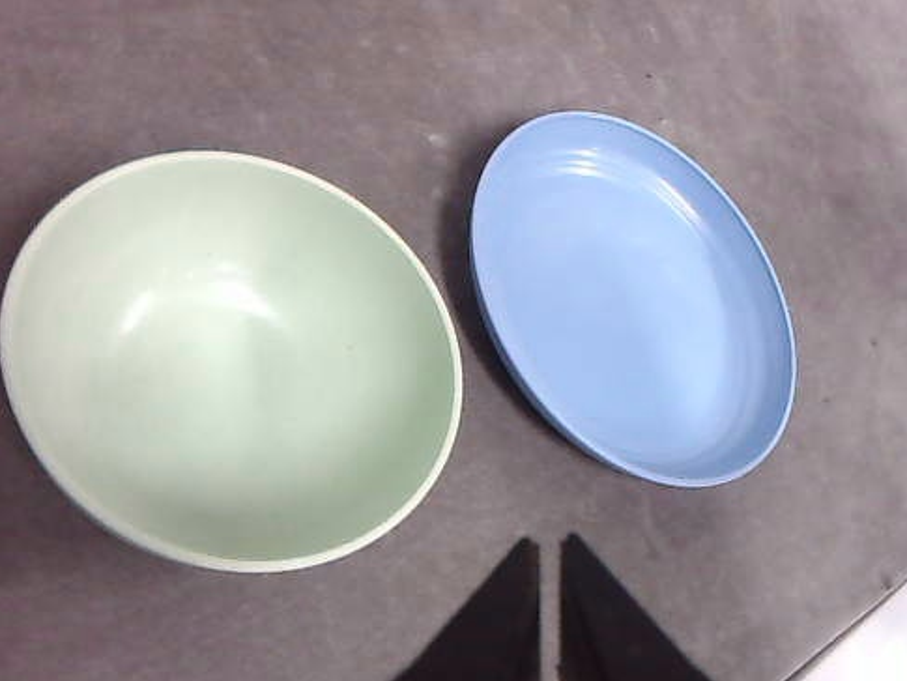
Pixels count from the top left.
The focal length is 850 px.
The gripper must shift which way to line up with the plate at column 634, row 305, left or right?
right
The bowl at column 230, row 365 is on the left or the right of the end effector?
left
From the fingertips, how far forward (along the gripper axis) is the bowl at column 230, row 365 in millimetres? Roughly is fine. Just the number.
181
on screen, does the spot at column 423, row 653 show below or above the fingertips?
below
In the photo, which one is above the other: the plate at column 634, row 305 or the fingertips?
the plate at column 634, row 305
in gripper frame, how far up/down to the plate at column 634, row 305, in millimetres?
56 down
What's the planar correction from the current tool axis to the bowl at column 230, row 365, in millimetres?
116 left and 39 down
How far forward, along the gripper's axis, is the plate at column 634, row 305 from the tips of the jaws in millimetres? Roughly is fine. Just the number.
314
